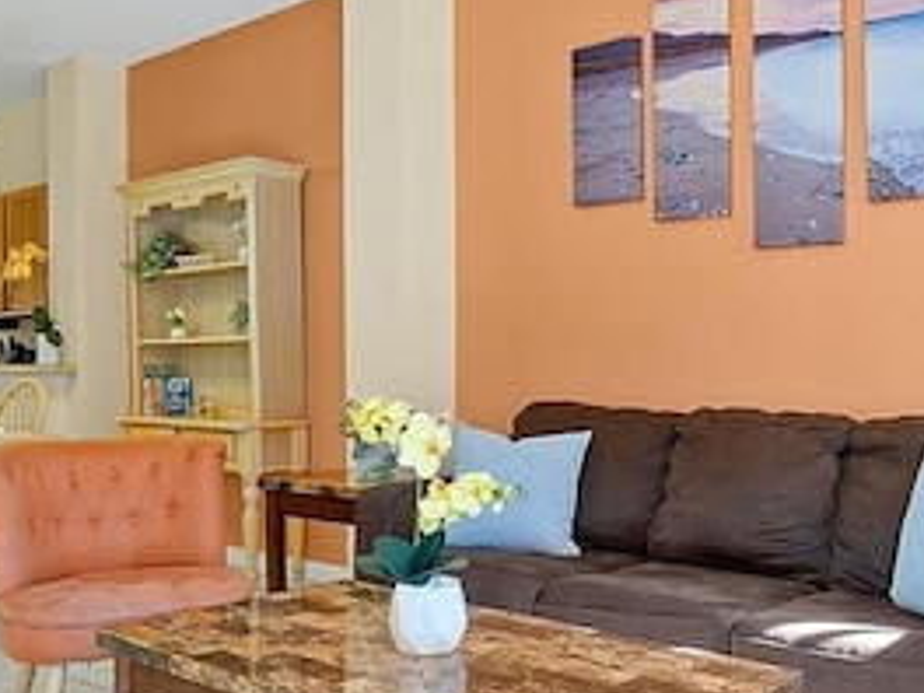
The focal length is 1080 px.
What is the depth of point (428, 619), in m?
1.97
